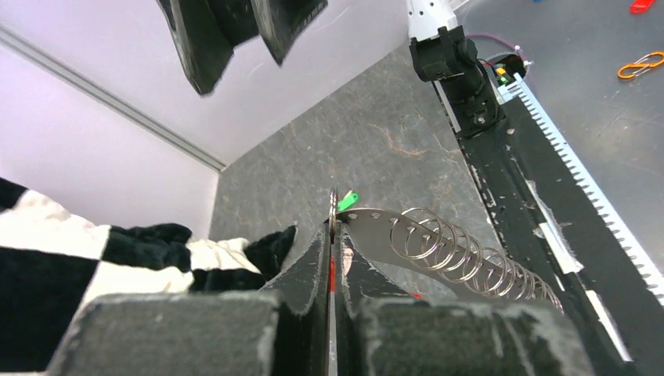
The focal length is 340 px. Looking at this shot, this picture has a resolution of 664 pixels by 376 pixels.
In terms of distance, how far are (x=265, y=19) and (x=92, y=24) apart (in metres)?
0.88

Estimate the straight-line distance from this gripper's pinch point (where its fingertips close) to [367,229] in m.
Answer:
0.02

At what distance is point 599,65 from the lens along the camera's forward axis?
48.4 cm

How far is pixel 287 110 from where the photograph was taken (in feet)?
3.25

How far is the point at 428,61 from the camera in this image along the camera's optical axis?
0.52 m

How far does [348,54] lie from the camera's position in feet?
2.84

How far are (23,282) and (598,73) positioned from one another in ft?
2.79

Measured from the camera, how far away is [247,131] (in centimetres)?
104.2

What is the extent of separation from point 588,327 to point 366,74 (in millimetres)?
684

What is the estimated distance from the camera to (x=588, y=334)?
1.162 ft

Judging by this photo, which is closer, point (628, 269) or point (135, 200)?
point (628, 269)

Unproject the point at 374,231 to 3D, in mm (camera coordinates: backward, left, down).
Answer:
(-152, -17, 19)

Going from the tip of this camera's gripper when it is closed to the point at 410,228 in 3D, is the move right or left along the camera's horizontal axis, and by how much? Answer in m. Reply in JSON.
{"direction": "right", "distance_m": 0.035}

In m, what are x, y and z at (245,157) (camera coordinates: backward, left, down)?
(-1.037, 0.281, -0.098)

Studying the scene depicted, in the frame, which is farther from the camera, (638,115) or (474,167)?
(474,167)

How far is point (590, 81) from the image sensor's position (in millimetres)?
482

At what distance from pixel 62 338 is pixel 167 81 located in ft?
2.17

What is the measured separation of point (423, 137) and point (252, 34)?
1.527 ft

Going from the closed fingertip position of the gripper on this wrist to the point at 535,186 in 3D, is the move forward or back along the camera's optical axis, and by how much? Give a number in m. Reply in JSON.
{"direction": "forward", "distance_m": 0.308}

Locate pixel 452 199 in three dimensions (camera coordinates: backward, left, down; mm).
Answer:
(-532, -182, 16)

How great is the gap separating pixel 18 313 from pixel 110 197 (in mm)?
422

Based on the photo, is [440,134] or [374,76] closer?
[440,134]

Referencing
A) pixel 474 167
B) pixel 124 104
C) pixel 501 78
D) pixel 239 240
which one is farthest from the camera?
pixel 124 104

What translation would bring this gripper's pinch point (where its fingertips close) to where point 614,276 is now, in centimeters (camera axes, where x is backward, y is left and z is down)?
(-21.3, -30.1, 7.6)

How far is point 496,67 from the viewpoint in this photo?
599mm

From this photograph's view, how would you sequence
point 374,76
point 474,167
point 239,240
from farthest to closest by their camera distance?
point 374,76 → point 239,240 → point 474,167

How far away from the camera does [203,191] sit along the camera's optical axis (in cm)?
104.8
